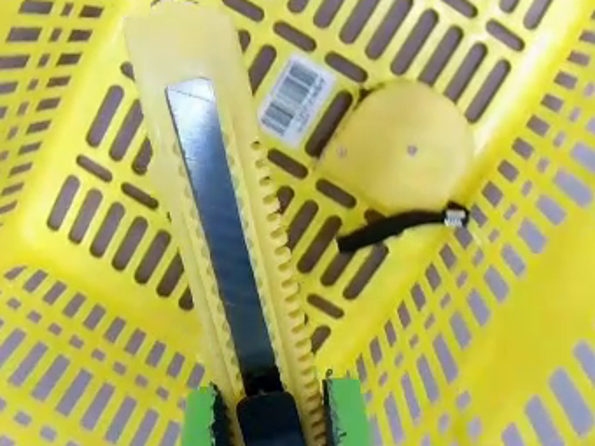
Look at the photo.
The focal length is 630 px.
Check whether the spot at pixel <42, 63> lies at a greater depth than the spot at pixel <560, 264>. Answer yes or no.
yes
Say the depth of the spot at pixel <529, 240>. Use centimetres. Roughly is fine.
23
Between the spot at pixel <468, 175> and the spot at pixel <529, 240>, how far is it? Use centimetres. Roughly is fine.
7
Guess how far the spot at pixel <476, 289> is from the lens. Use centimetres. Roughly is fine.
25
Which of these is closer to the viewer: the spot at pixel <468, 175> or the spot at pixel <237, 235>?
spot at pixel <237, 235>
what is distance of the spot at pixel <545, 331> to the camera
Use centimetres. Roughly is fine.
20
Estimate the real-world distance between the spot at pixel <42, 63> and the spot at pixel <237, 235>. Use centimetres. Roughly is fine.
17
I want to know how far the spot at pixel <545, 331> is from the spot at pixel <476, 289>. Use centimetres. Roughly is fine.
5
